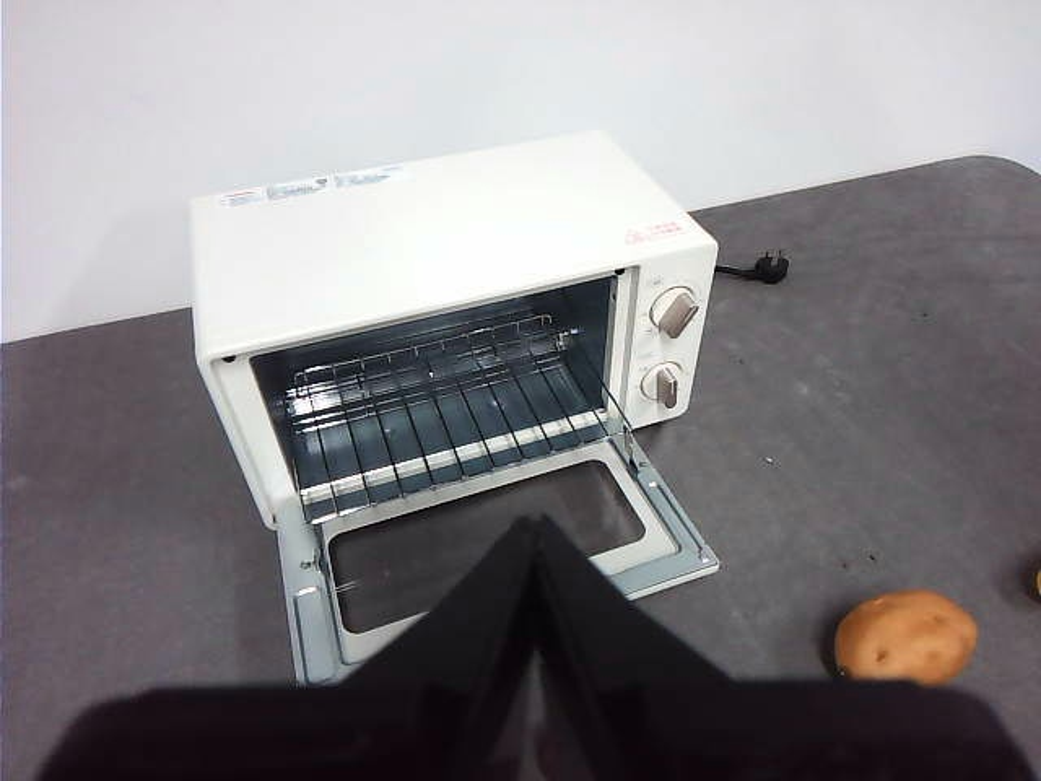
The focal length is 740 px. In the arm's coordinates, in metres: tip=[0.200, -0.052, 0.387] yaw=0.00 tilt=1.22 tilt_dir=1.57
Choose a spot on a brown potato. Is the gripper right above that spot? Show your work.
Brown potato: at (906, 637)
Where the gripper would land: below the picture
Offset right in the picture ≈ 0.229 m
Offset up in the picture ≈ 0.178 m
Picture right, in the arm's axes = (cos(yaw), sin(yaw)) = (cos(0.00), sin(0.00)) = (1.000, 0.000)
Picture up, in the arm's axes = (-sin(yaw), cos(yaw)) = (0.000, 1.000)
Move = offset right × picture right + offset up × picture up = 0.229 × (1.000, 0.000) + 0.178 × (0.000, 1.000) = (0.229, 0.178) m
Target = tip + move = (0.200, -0.052) + (0.229, 0.178) = (0.429, 0.126) m
Distance to move = √(0.229² + 0.178²) = 0.290 m
Lined up (within 0.02 m)? 0.290 ≥ 0.02, so no
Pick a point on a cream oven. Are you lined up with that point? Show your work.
Cream oven: at (439, 311)
Where the gripper would land: below the picture
Offset right in the picture ≈ -0.063 m
Offset up in the picture ≈ 0.329 m
Picture right, in the arm's axes = (cos(yaw), sin(yaw)) = (cos(0.00), sin(0.00)) = (1.000, 0.000)
Picture up, in the arm's axes = (-sin(yaw), cos(yaw)) = (0.000, 1.000)
Move = offset right × picture right + offset up × picture up = -0.063 × (1.000, 0.000) + 0.329 × (0.000, 1.000) = (-0.063, 0.329) m
Target = tip + move = (0.200, -0.052) + (-0.063, 0.329) = (0.137, 0.277) m
Distance to move = √((-0.063)² + 0.329²) = 0.335 m
Lined up (within 0.02 m)? 0.335 ≥ 0.02, so no
